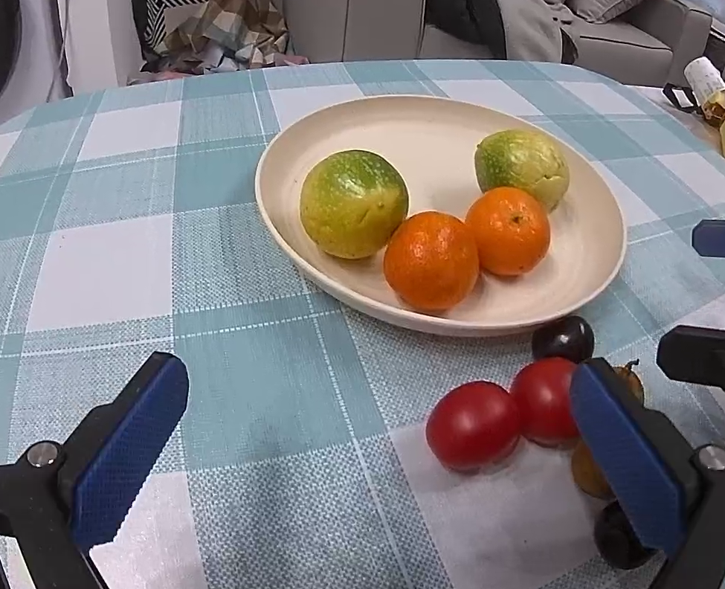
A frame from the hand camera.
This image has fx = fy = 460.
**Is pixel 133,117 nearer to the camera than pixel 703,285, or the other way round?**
Pixel 703,285.

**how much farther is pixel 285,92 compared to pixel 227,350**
16.3 cm.

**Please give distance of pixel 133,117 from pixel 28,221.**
13.1 cm.

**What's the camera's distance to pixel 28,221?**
22.1 cm.

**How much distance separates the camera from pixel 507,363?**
18.6 cm.

